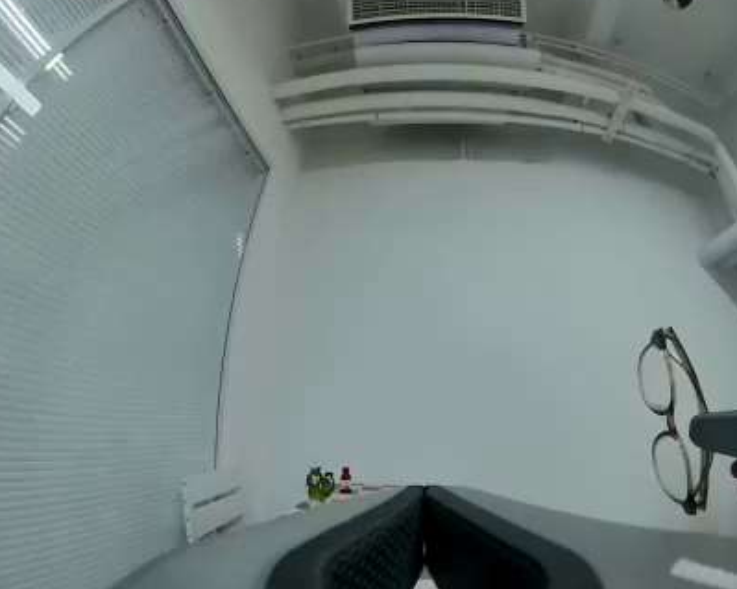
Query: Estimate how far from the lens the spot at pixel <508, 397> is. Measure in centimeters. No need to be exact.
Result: 108 centimeters
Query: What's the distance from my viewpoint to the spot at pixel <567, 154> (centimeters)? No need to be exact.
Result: 162 centimeters
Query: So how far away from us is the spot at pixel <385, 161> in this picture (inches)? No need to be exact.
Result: 72 inches
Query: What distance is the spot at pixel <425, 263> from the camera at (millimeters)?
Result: 1450 millimeters
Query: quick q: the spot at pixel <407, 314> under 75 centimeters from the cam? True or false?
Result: False
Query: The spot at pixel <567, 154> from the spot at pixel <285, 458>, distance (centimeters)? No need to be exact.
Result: 258 centimeters
